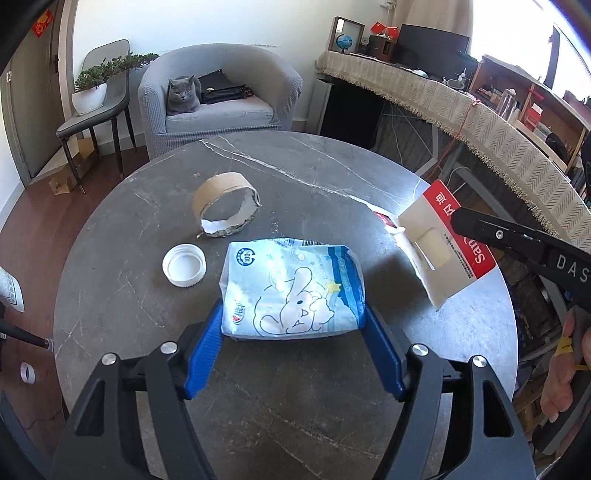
Length of the straight line joining the grey armchair at (225, 116) and the torn white-and-red cardboard package at (443, 247)? A rough figure will do.
=> 94 centimetres.
What does the blue-and-white tissue pack measure across? A rough figure will do.
=> 8 centimetres.
Would you say the round grey marble table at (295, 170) or the blue-and-white tissue pack is farther from the camera?
=> The round grey marble table.
What's the distance to the grey armchair from the camera position? A rough figure will do.
=> 80 centimetres.
Which is closer to where the photo was taken from, the torn white-and-red cardboard package or the cat?
=> The torn white-and-red cardboard package.
